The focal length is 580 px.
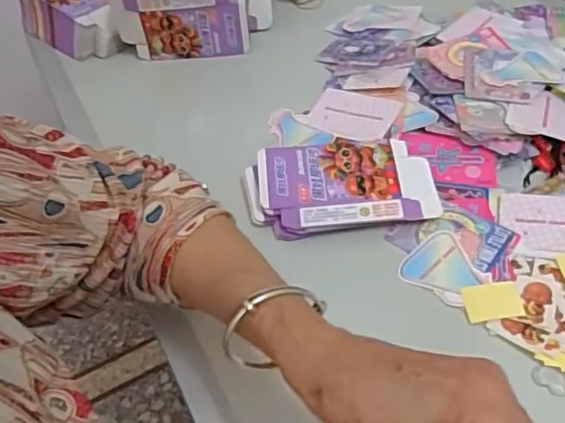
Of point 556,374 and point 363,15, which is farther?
point 363,15

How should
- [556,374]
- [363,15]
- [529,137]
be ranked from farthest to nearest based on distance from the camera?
[363,15], [529,137], [556,374]

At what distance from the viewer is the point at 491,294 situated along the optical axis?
0.436 meters

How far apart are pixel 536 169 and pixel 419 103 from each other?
0.415 ft

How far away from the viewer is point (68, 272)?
1.067 feet

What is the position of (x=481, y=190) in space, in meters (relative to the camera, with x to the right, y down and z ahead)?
(0.175, -0.019, 0.505)

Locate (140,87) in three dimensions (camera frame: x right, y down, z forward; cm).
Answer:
(-17.9, -15.7, 72.8)

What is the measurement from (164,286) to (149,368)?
0.818 m

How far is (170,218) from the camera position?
35.2 centimetres

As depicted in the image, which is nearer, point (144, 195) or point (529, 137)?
point (144, 195)

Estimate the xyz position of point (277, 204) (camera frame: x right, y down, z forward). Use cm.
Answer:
(-0.4, -0.6, 49.1)

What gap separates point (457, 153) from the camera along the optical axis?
1.741 feet

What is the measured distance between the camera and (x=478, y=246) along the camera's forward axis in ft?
1.529

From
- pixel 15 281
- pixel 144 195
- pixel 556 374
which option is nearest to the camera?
pixel 15 281

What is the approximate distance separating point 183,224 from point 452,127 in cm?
30.3

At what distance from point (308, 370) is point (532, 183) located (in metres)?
0.348

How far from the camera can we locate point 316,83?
692 millimetres

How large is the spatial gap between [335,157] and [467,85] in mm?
169

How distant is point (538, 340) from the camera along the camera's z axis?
408 millimetres

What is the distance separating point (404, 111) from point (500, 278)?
0.197 m

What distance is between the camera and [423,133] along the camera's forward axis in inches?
21.57

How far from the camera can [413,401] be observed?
0.797ft

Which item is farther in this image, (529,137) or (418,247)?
(529,137)
